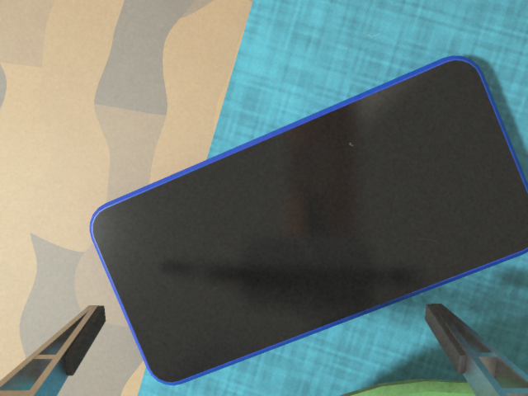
the phone offset above or below gripper aim (wrist camera): up by 0.7 in
required lateral move for the phone: right
the spot at (422,205) left-right offset from the fingertips: right by 2.2 in
TCP to the phone along tool axis: 1.3 in
Euclidean distance to the spot at (394,294) from fingertips: 2.1 in
